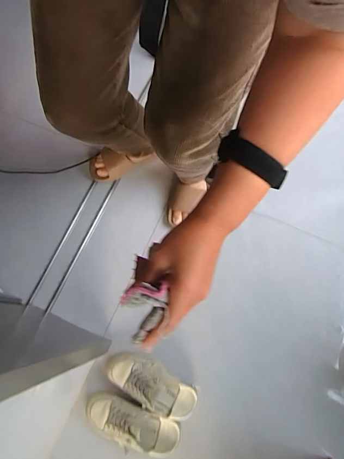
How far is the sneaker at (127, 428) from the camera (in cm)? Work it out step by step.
Opposite edges: (86, 406), (176, 445)
True size across the line of sight ≈ 23.4 cm
Apparent size = √((176 − 86)² + (445 − 406)²) = 98 px
Focal length ≈ 310 px
Distance = focal length × true size ÷ apparent size = 310 × 23.4 ÷ 98 = 74.0 cm
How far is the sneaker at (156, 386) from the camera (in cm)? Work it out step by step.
Opposite edges: (110, 357), (191, 414)
True size across the line of sight ≈ 24.3 cm
Apparent size = √((191 − 110)² + (414 − 357)²) = 99 px
Distance = focal length × true size ÷ apparent size = 310 × 24.3 ÷ 99 = 76.1 cm
